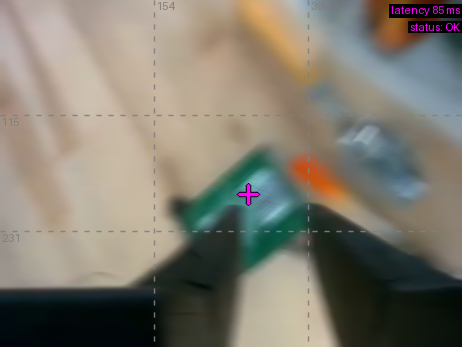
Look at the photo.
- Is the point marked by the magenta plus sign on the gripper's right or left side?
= left
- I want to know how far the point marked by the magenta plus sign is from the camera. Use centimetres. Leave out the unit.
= 20.6
